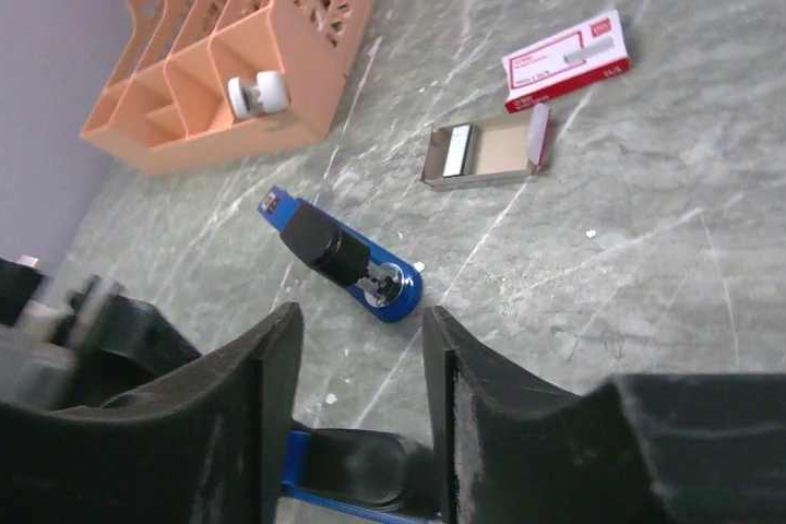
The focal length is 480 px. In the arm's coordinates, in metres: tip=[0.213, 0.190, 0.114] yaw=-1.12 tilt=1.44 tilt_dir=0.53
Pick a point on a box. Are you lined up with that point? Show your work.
Box: pixel (579, 57)
Spot straight below the gripper: (498, 396)
Gap right in the image ~ 0.080 m
Gap up in the image ~ 0.171 m
Image right, in the arm's axes = (cos(yaw), sin(yaw)) = (cos(-1.12), sin(-1.12)) = (0.436, -0.900)
Image up, in the arm's axes = (-sin(yaw), cos(yaw)) = (0.900, 0.436)
Move = gap right * image right + gap up * image up = 0.080 * (0.436, -0.900) + 0.171 * (0.900, 0.436) = (0.189, 0.003) m
Goal = tip + move = (0.213, 0.190) + (0.189, 0.003) = (0.402, 0.193) m
Length of the move = sqrt(0.189**2 + 0.003**2) = 0.189 m
Lined up (within 0.02 m)? 0.189 >= 0.02, so no
